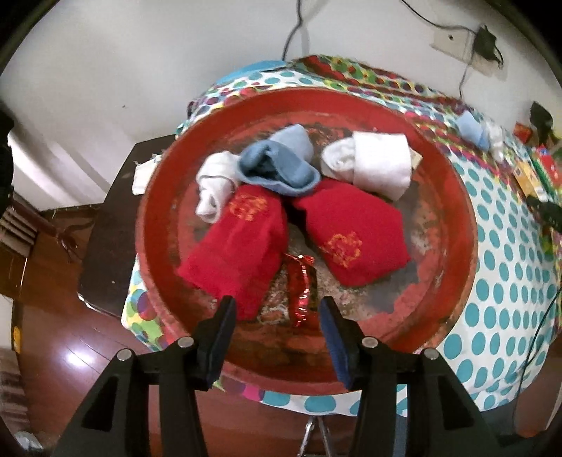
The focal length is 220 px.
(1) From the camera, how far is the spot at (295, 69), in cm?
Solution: 28.9 cm or so.
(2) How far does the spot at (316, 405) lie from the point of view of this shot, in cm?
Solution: 13.3 cm from the camera.
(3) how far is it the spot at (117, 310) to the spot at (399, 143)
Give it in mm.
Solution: Looks like 506 mm.
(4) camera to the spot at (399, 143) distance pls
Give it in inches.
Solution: It's about 5.9 in away.
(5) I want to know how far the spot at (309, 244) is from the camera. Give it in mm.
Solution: Depth: 185 mm.
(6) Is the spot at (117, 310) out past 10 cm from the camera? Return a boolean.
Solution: true
